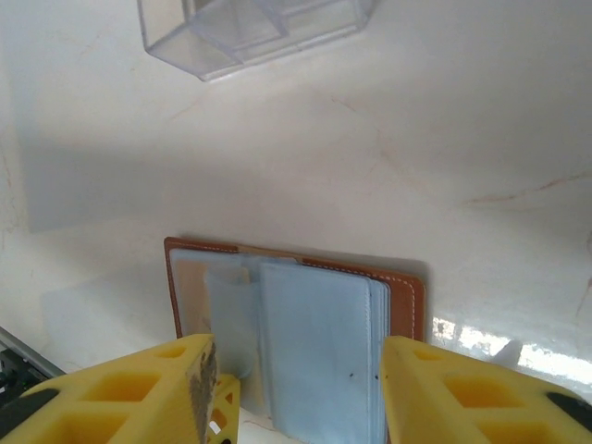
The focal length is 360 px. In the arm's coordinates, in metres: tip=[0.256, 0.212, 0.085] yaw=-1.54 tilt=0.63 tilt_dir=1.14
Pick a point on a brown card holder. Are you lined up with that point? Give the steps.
Brown card holder: pixel (407, 291)
Where the gripper would land if it went straight down: (390, 274)
Gap right in the picture ≈ 0.008 m
Gap up in the picture ≈ -0.005 m
Picture right, in the arm's axes = (cos(yaw), sin(yaw)) = (cos(-1.54), sin(-1.54)) = (0.031, -1.000)
Picture up, in the arm's axes = (-sin(yaw), cos(yaw)) = (1.000, 0.031)
Move = gap right * picture right + gap up * picture up = 0.008 * (0.031, -1.000) + (-0.005) * (1.000, 0.031) = (-0.005, -0.008) m
Goal = tip + move = (0.256, 0.212) + (-0.005, -0.008) = (0.251, 0.204) m
Length of the move = sqrt((-0.005)^2 + (-0.008)^2) = 0.009 m
Lined up (within 0.02 m)? 0.009 < 0.02, so yes
